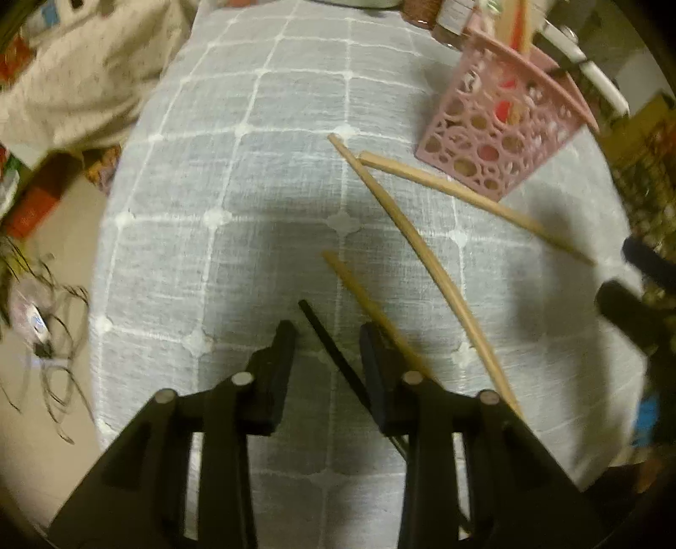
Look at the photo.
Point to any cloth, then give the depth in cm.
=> (262, 178), 14.3 centimetres
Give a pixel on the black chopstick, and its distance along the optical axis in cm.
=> (334, 351), 12.0 centimetres
